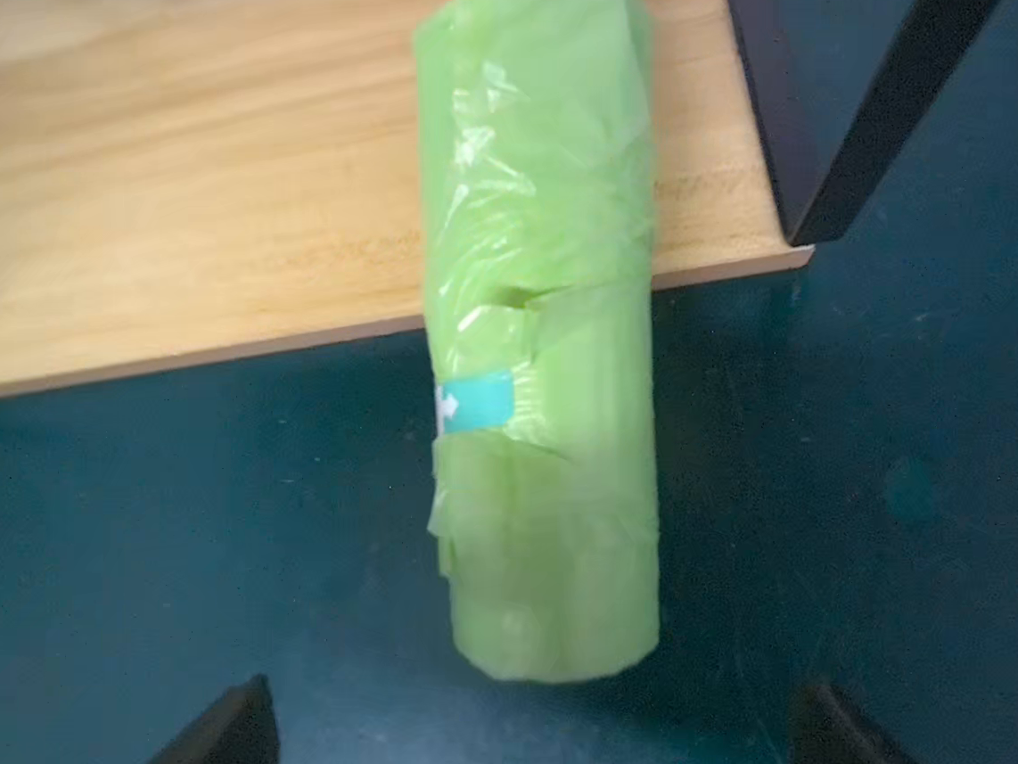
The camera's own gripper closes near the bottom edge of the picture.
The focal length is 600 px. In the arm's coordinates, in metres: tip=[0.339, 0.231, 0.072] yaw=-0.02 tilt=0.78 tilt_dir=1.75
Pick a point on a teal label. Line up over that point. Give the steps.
Teal label: at (475, 402)
Going straight down, the gripper lands at: (576, 675)
Offset right in the picture ≈ -0.014 m
Offset up in the picture ≈ 0.053 m
Picture right, in the arm's axes = (cos(yaw), sin(yaw)) = (cos(-0.02), sin(-0.02)) = (1.000, -0.020)
Picture up, in the arm's axes = (-sin(yaw), cos(yaw)) = (0.020, 1.000)
Move = offset right · picture right + offset up · picture up = -0.014 · (1.000, -0.020) + 0.053 · (0.020, 1.000) = (-0.013, 0.053) m
Goal = tip + move = (0.339, 0.231) + (-0.013, 0.053) = (0.326, 0.284) m
Length of the move = √((-0.013)² + 0.053²) = 0.055 m
Lined up before the move (within 0.02 m)? 0.055 ≥ 0.02, so no
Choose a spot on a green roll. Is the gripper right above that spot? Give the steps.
Green roll: at (534, 53)
Going straight down, the gripper lands at: (576, 675)
Offset right in the picture ≈ 0.000 m
Offset up in the picture ≈ 0.122 m
Picture right, in the arm's axes = (cos(yaw), sin(yaw)) = (cos(-0.02), sin(-0.02)) = (1.000, -0.020)
Picture up, in the arm's axes = (-sin(yaw), cos(yaw)) = (0.020, 1.000)
Move = offset right · picture right + offset up · picture up = 0.000 · (1.000, -0.020) + 0.122 · (0.020, 1.000) = (0.002, 0.122) m
Goal = tip + move = (0.339, 0.231) + (0.002, 0.122) = (0.341, 0.353) m
Length of the move = √(0.002² + 0.122²) = 0.122 m
Lined up (within 0.02 m)? 0.122 ≥ 0.02, so no
